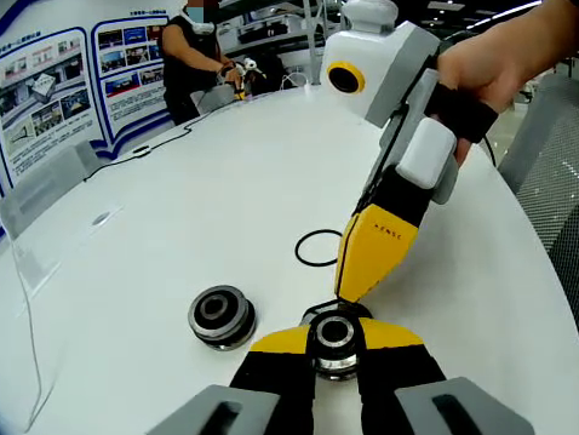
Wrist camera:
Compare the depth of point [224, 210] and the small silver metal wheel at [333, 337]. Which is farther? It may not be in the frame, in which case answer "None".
Point [224, 210].
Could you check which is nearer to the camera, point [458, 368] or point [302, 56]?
Point [458, 368].
